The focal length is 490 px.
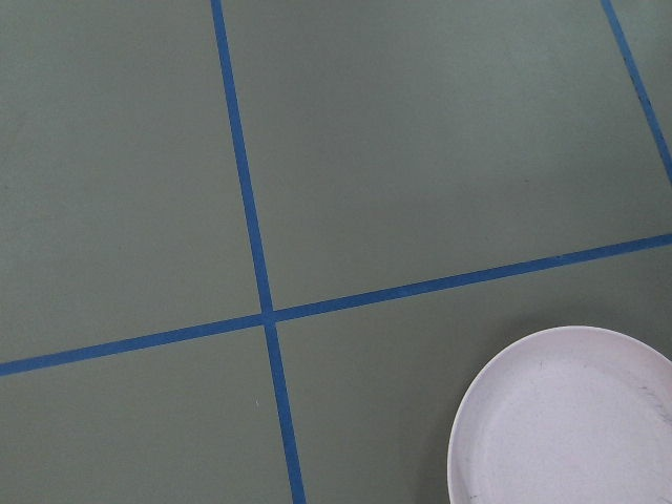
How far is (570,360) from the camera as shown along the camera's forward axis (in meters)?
0.419

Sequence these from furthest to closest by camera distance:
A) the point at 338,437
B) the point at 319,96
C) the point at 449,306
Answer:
1. the point at 319,96
2. the point at 449,306
3. the point at 338,437

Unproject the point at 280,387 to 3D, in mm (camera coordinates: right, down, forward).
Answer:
(-46, 111, 407)

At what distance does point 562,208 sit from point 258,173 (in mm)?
283

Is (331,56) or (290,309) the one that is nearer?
(290,309)

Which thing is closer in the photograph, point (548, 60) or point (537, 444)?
point (537, 444)

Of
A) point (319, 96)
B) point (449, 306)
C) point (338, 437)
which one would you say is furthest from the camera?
point (319, 96)

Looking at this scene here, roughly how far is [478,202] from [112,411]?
0.363 m

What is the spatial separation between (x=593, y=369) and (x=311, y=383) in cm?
24.2

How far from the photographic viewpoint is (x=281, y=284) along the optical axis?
42.7cm

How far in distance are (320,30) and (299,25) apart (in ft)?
0.071

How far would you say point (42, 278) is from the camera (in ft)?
1.374

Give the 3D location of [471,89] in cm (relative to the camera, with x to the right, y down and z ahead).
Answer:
(13.3, -16.2, 47.8)

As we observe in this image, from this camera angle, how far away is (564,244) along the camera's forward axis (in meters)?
0.447

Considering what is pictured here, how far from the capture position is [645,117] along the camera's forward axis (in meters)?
0.480

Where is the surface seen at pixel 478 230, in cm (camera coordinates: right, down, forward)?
(12.9, -2.2, 44.6)

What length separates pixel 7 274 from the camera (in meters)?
0.418

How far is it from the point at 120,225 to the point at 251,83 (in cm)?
18.0

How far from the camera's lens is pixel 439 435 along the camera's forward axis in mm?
407

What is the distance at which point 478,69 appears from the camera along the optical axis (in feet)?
1.586

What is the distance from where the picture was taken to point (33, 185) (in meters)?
0.437

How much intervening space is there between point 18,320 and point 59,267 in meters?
0.054

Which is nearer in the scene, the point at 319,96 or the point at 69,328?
the point at 69,328
